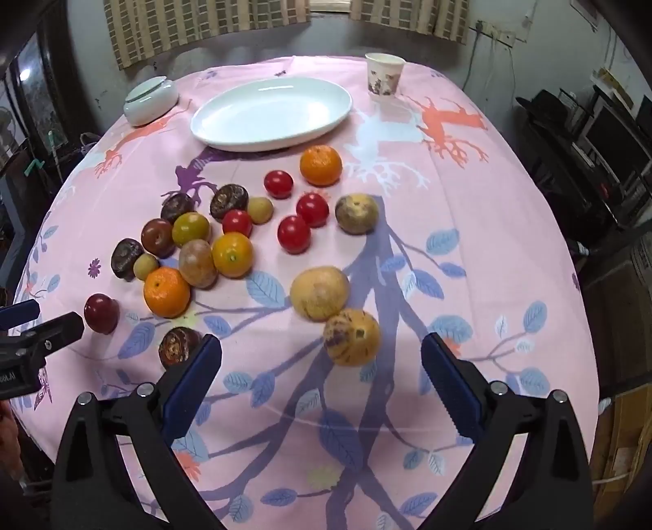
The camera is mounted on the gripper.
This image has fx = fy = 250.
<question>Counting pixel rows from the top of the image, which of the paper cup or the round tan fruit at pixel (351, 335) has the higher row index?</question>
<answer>The round tan fruit</answer>
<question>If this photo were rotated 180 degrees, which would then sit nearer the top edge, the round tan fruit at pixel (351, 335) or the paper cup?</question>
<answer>The round tan fruit</answer>
